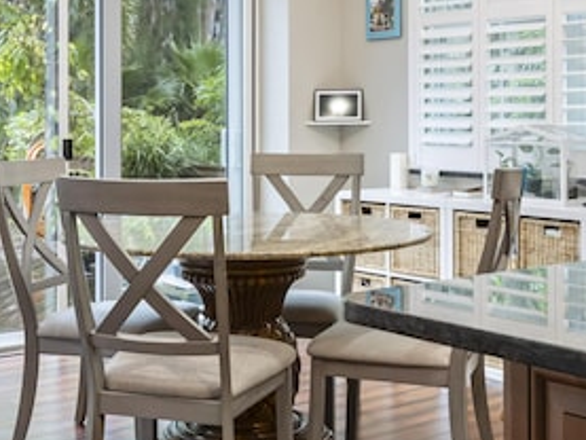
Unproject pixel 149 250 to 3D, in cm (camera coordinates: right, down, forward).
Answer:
(-41, 9, 295)

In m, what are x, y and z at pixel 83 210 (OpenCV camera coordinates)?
(-0.53, -0.02, 2.66)

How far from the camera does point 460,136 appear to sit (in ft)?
17.1

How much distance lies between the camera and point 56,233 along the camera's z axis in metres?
5.02

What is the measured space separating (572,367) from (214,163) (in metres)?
4.75

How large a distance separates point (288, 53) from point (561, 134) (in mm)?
1706

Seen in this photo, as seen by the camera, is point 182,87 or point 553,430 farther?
point 182,87

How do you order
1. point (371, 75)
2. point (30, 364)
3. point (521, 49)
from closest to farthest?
point (30, 364), point (521, 49), point (371, 75)

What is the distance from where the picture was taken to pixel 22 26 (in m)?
4.92

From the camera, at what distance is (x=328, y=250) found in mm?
2949

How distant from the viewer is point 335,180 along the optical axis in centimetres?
433

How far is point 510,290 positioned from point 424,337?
0.27 metres

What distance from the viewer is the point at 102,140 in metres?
5.25

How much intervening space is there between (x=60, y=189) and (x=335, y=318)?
52.3 inches

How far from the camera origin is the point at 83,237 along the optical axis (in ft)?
10.3

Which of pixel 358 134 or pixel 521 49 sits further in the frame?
pixel 358 134

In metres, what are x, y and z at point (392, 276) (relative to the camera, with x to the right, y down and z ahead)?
(0.48, 0.27, 5.10)

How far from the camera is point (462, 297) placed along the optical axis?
4.59ft

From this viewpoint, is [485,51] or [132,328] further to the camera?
[485,51]

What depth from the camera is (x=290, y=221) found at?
3753 millimetres

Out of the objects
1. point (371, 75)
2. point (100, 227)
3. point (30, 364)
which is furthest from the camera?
point (371, 75)

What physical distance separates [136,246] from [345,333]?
0.68 meters

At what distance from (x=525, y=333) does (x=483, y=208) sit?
3497mm
